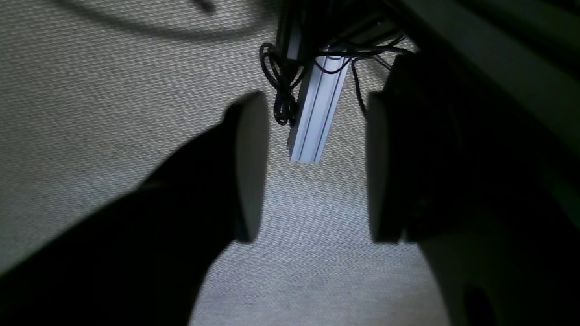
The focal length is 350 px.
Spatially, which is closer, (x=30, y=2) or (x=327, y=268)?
(x=30, y=2)

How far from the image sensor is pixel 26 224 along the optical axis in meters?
0.827

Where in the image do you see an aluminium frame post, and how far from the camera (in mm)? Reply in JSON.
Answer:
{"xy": [317, 112], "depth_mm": 545}

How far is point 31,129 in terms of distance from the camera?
0.673m

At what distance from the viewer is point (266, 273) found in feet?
3.120

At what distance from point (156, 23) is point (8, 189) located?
1.605ft

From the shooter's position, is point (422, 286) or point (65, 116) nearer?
point (65, 116)

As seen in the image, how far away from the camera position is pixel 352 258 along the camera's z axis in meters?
0.923

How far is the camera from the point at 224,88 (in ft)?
2.051

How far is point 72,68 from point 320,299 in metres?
0.820

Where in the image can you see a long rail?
(554, 54)

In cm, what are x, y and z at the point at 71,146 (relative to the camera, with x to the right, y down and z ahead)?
(-40.2, -3.3, 69.7)

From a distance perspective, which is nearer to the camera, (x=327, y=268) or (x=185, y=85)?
(x=185, y=85)

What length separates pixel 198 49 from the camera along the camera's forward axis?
582 mm

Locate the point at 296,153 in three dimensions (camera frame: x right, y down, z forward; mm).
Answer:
(12, -16, 596)

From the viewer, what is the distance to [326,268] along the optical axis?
947 mm

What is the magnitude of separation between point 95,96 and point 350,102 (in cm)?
44.3

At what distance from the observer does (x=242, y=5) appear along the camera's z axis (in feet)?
1.766

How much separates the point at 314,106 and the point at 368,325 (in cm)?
86.6
